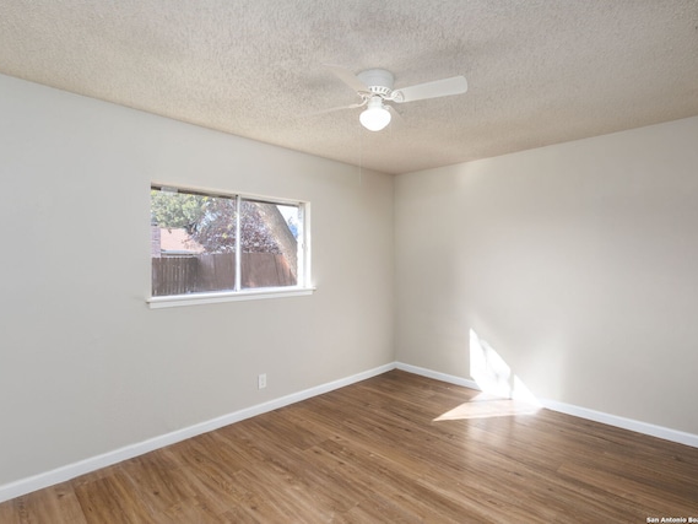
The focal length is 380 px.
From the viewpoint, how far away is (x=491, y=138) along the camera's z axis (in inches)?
127

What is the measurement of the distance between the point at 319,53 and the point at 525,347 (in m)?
3.13

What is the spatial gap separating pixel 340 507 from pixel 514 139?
310cm

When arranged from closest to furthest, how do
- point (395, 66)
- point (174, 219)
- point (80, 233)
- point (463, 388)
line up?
point (395, 66), point (80, 233), point (174, 219), point (463, 388)

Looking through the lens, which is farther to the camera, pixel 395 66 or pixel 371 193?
pixel 371 193

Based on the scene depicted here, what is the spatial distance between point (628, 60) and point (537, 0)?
84cm

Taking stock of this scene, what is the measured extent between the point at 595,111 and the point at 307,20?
2.14m

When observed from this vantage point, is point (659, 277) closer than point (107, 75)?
No

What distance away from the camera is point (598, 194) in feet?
10.3

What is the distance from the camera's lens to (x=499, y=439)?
288cm

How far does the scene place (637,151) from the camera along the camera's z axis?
2.95m

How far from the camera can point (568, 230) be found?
332 cm

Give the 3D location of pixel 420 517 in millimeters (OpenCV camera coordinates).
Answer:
(391, 1397, 2048)

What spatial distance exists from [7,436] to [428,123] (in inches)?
133

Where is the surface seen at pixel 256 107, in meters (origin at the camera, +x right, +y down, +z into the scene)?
(-0.63, -1.07, 2.62)

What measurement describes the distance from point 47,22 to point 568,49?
2447 mm

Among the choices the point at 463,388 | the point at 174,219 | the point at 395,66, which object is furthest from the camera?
the point at 463,388

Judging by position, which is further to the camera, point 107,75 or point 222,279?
point 222,279

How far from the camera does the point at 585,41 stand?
1773 millimetres

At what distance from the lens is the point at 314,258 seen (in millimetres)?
3855

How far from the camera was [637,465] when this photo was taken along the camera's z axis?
8.16 ft

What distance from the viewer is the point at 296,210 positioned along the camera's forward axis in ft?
12.5

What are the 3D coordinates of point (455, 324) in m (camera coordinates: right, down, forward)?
(1.19, 0.70, 4.16)
